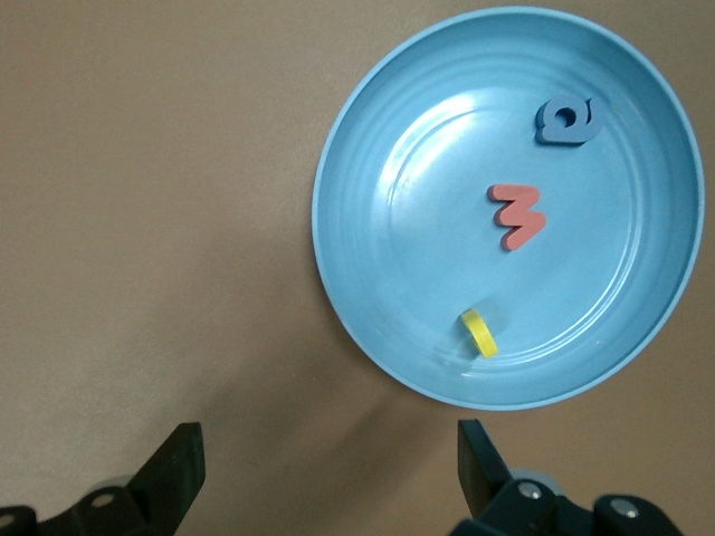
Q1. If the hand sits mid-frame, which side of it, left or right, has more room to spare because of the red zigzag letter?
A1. Left.

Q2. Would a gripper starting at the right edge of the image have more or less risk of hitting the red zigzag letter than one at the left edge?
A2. More.

